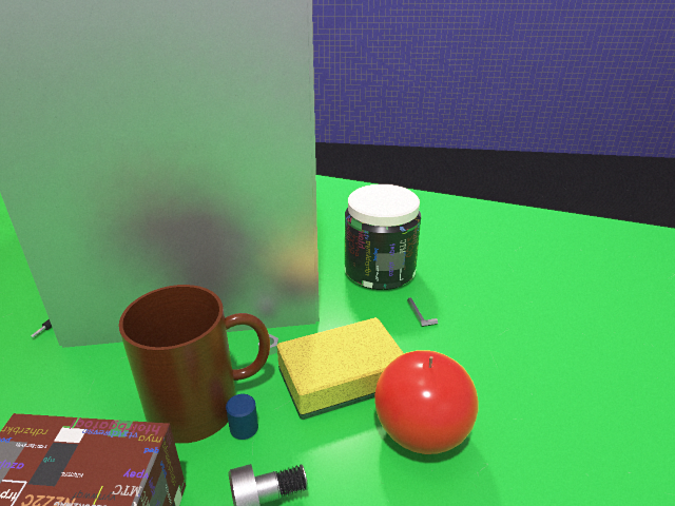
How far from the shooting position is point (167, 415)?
16.46 inches

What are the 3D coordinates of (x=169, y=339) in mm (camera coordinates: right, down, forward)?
(-155, 80, 470)

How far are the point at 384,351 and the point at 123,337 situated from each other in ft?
0.755

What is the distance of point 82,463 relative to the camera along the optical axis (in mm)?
334

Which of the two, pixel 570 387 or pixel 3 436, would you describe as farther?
pixel 570 387

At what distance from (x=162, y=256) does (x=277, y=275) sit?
11.5cm

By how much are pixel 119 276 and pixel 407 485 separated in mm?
326

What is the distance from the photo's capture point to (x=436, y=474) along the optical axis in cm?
41.6

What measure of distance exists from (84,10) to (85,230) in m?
0.190

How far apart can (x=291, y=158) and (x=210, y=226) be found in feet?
0.334

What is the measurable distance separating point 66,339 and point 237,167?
267 mm

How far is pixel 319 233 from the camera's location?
0.736 metres

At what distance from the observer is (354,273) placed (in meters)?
0.620

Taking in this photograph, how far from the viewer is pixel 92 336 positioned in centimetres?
53.3

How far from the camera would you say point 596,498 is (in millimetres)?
402

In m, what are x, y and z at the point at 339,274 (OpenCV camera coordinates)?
(0.002, 0.027, 0.650)

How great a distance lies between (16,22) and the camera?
0.371m

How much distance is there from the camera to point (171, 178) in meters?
0.454

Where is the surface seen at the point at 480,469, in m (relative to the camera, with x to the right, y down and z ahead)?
(0.114, 0.174, 0.420)
